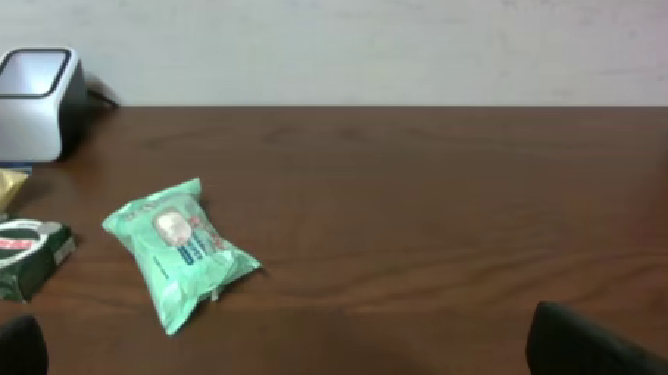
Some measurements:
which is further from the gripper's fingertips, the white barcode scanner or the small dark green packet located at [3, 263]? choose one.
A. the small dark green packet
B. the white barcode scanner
B
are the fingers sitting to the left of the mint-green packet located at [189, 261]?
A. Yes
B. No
B
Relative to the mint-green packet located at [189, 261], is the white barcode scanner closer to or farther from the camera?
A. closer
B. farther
B
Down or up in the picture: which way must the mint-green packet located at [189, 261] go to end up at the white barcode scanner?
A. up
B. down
A
